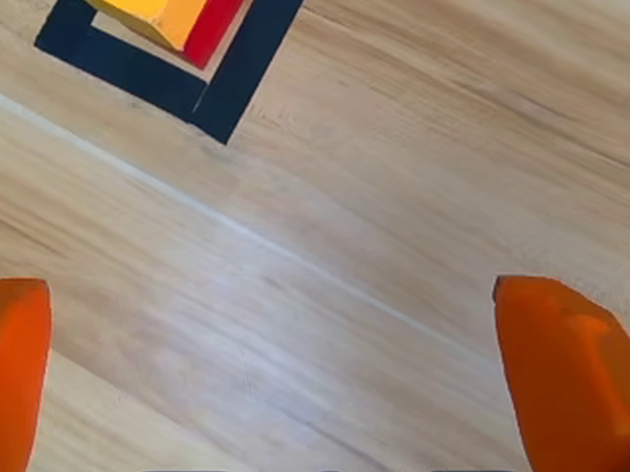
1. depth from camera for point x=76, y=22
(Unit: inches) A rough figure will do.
14
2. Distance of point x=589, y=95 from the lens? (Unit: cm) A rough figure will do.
33
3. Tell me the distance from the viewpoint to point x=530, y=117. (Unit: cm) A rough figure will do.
33
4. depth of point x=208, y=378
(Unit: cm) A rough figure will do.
34
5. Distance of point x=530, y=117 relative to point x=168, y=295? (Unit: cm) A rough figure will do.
17
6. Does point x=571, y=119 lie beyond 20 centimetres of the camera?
Yes.
